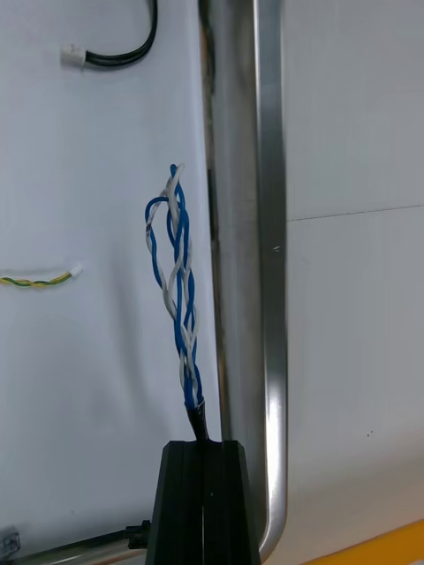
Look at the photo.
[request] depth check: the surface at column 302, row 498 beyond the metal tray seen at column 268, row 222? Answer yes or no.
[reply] Yes.
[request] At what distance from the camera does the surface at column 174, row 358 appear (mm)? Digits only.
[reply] 166
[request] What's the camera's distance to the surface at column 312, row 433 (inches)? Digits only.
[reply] 8.1
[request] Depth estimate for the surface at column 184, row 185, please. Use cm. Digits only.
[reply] 14.8
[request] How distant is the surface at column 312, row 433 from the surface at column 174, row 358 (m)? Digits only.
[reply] 0.102
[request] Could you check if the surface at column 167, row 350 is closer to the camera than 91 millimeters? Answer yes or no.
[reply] No.
